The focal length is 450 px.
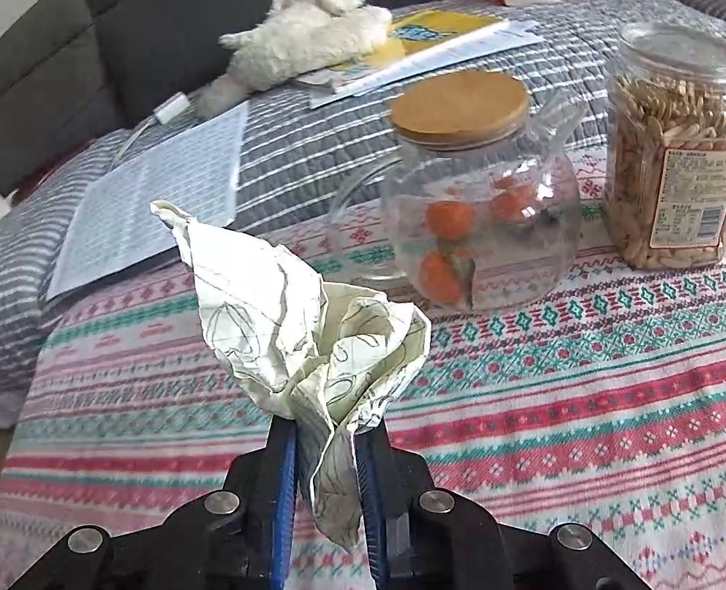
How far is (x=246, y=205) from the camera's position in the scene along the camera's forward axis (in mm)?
425

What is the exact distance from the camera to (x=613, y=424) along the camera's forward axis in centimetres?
21.0

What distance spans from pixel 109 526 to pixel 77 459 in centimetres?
8.7

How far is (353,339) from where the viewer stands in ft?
0.363

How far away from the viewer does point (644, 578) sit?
0.494ft

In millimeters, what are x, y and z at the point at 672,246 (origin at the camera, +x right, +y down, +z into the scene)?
(207, -33, 247)

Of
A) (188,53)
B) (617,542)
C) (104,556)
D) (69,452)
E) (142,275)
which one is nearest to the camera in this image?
(104,556)

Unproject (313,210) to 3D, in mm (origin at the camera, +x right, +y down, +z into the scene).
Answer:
(-46, -79, 419)

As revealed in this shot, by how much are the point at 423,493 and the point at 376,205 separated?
1.107 feet

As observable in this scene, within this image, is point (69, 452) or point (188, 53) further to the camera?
point (188, 53)

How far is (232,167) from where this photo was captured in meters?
0.437

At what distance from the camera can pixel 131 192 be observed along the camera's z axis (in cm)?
49.7

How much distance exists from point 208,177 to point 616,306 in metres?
0.398

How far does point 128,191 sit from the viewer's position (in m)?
0.502

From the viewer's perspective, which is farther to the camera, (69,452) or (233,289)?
(69,452)

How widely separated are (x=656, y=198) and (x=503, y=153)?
0.339 ft

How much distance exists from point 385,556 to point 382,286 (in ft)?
0.896

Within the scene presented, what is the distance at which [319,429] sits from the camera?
0.344 feet

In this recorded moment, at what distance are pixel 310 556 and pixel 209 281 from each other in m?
0.182

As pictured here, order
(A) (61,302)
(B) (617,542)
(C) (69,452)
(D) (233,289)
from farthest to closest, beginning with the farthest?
(A) (61,302) → (C) (69,452) → (B) (617,542) → (D) (233,289)

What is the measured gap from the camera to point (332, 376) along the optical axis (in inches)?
4.26

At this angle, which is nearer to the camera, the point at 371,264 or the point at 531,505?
the point at 531,505

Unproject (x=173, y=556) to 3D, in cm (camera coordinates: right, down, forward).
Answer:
(-2.9, 4.2, 5.8)
